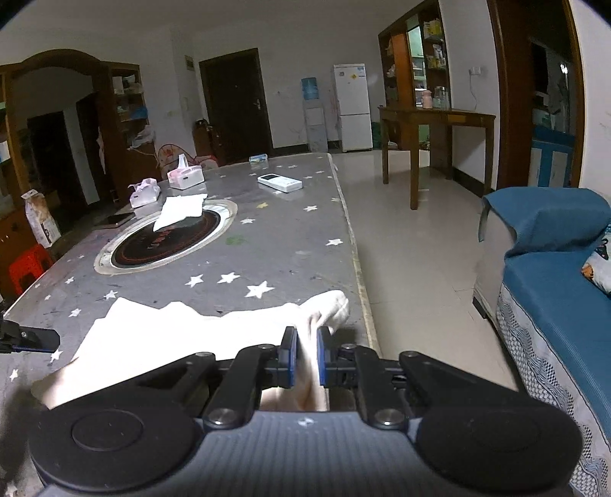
Prompt: How far into the scene is the tiled floor at 416,245, counting from the camera?
Response: 1.64 m

Prompt: Based on this photo, what's the distance between the round dark inset at 168,239 and the surface at 343,32?
Response: 4.89 m

Prompt: For this image, determine the depth of the round dark inset at 168,239.
Response: 0.48 m

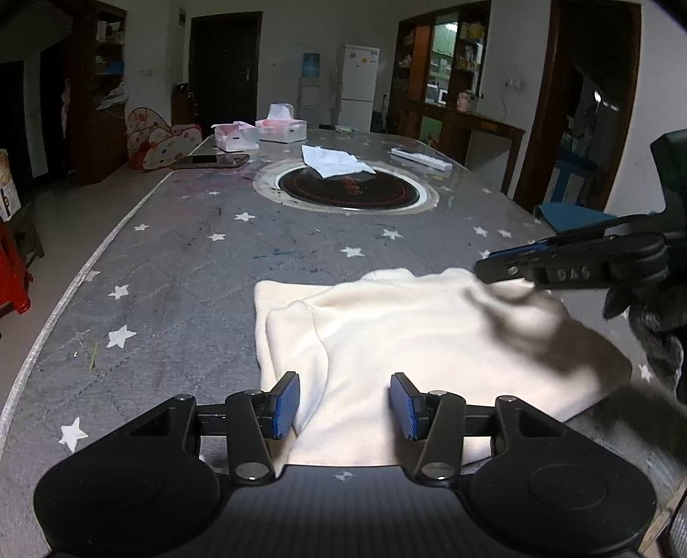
Prompt: How far into the scene is the cream garment at 429,343, counting from the camera?
Response: 0.20 m

Prompt: Based on this photo, what's the distance between the starry tabletop at 193,266 and the cream garment at 429,343?
Response: 0.22 m

Prompt: For this image, determine the depth of the surface at 211,200.
Response: 0.41 m

